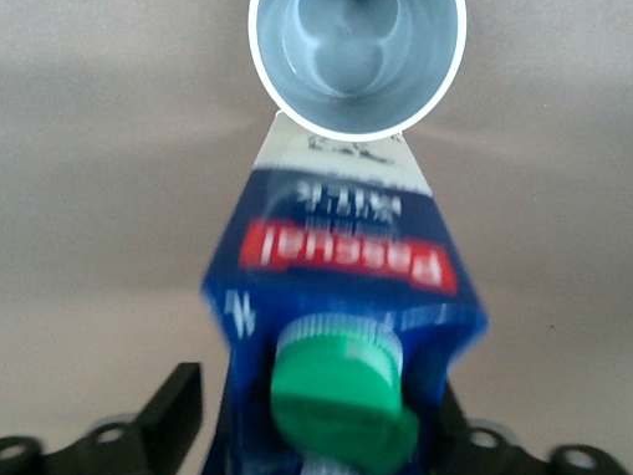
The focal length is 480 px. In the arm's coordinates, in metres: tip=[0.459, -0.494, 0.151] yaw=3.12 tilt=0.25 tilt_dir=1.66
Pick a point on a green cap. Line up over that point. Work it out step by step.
Green cap: at (338, 409)
Where the gripper would land: (317, 234)
Offset right in the image ~ 0.009 m
Offset up in the image ~ 0.039 m (as if seen from straight overhead; perspective puts the point's pixel below the landing spot)
Image right, in the arm's axes = (cos(yaw), sin(yaw)) = (cos(3.12), sin(3.12)) = (-1.000, 0.022)
Image up, in the arm's axes = (-sin(yaw), cos(yaw)) = (-0.022, -1.000)
Move = offset right * image right + offset up * image up = 0.009 * (-1.000, 0.022) + 0.039 * (-0.022, -1.000) = (-0.010, -0.039) m
Goal = tip + move = (0.459, -0.494) + (-0.010, -0.039) = (0.449, -0.533) m
Length of the move = sqrt((-0.010)**2 + (-0.039)**2) = 0.040 m
Lined up before moving (within 0.02 m)? 0.040 >= 0.02, so no
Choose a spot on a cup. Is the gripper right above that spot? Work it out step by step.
Cup: at (357, 9)
Where the gripper would land: (317, 234)
Offset right in the image ~ 0.026 m
Offset up in the image ~ 0.134 m
Image right, in the arm's axes = (cos(yaw), sin(yaw)) = (cos(3.12), sin(3.12)) = (-1.000, 0.022)
Image up, in the arm's axes = (-sin(yaw), cos(yaw)) = (-0.022, -1.000)
Move = offset right * image right + offset up * image up = 0.026 * (-1.000, 0.022) + 0.134 * (-0.022, -1.000) = (-0.029, -0.133) m
Goal = tip + move = (0.459, -0.494) + (-0.029, -0.133) = (0.430, -0.627) m
Length of the move = sqrt((-0.029)**2 + (-0.133)**2) = 0.136 m
Lined up (within 0.02 m)? 0.136 >= 0.02, so no
